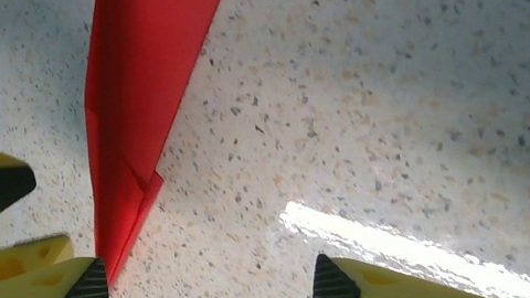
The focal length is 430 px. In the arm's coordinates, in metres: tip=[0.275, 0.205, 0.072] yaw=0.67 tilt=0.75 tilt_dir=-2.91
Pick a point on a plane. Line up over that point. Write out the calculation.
Plane: pixel (142, 59)
Where the gripper would land: (337, 197)
Gap right in the picture: about -0.088 m
Gap up in the picture: about 0.045 m
Picture right, in the arm's axes = (cos(yaw), sin(yaw)) = (cos(0.67), sin(0.67)) = (0.784, 0.621)
Picture up, in the arm's axes = (-sin(yaw), cos(yaw)) = (-0.621, 0.784)
Move = gap right * picture right + gap up * picture up = -0.088 * (0.784, 0.621) + 0.045 * (-0.621, 0.784) = (-0.097, -0.019) m
Goal = tip + move = (0.275, 0.205) + (-0.097, -0.019) = (0.178, 0.186) m
Distance to move = sqrt((-0.097)^2 + (-0.019)^2) = 0.099 m
Lined up already (within 0.02 m)? 0.099 >= 0.02, so no
